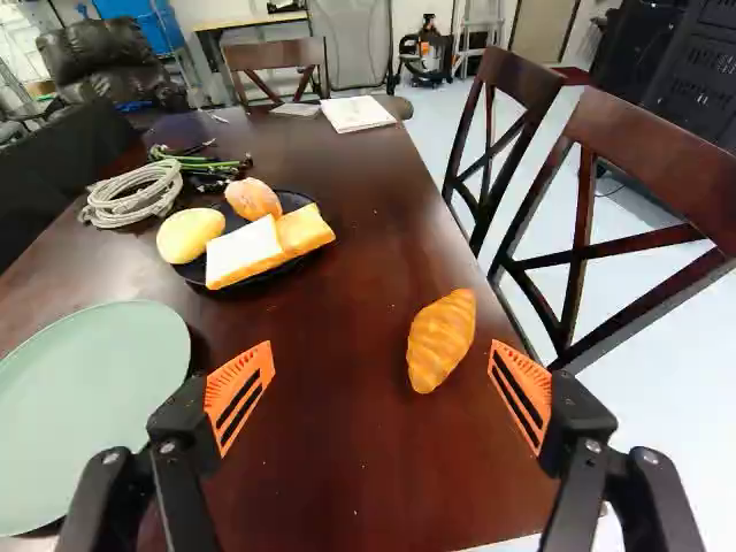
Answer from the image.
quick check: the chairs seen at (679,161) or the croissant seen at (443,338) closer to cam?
The croissant
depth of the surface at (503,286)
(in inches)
Approximately 52 inches
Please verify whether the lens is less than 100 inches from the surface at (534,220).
Yes
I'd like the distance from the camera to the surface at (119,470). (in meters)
Approximately 0.09 meters
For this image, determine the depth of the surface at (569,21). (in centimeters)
Approximately 382 centimeters
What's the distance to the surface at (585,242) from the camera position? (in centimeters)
Approximately 53 centimeters
